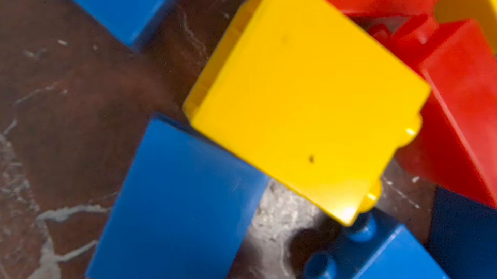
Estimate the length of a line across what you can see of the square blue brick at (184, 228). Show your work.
True size ≈ 3.1 cm
Edge pixels: (117, 199), (237, 251)
Size in pixels = √((237 − 117)² + (251 − 199)²) = 131 px
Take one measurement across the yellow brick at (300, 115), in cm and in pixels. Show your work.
True size ≈ 3.2 cm
Edge pixels: (264, 172), (358, 27)
Size in pixels = √((358 − 264)² + (172 − 27)²) = 173 px
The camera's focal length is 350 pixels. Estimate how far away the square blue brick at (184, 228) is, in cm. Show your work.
Depth = focal length × true size ÷ size in pixels = 350 × 3.1 ÷ 131 = 8.3 cm
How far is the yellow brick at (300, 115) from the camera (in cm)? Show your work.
Depth = focal length × true size ÷ size in pixels = 350 × 3.2 ÷ 173 = 6.5 cm
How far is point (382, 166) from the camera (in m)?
0.07
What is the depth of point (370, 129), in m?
0.07
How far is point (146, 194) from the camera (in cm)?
8.1
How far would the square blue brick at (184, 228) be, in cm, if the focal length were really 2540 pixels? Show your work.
Depth = focal length × true size ÷ size in pixels = 2540 × 3.1 ÷ 131 = 60.1 cm
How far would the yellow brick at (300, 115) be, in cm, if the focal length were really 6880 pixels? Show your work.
Depth = focal length × true size ÷ size in pixels = 6880 × 3.2 ÷ 173 = 127.3 cm
